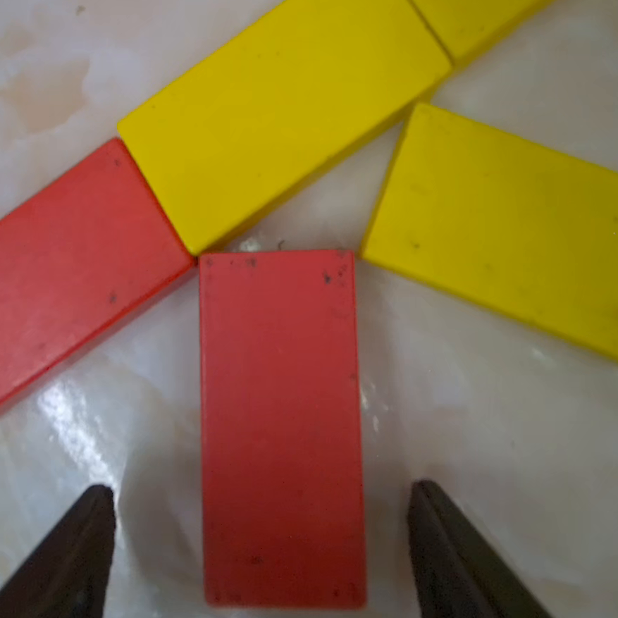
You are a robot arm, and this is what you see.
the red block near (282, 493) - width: 2.9cm.
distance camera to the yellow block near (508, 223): 9.3cm.
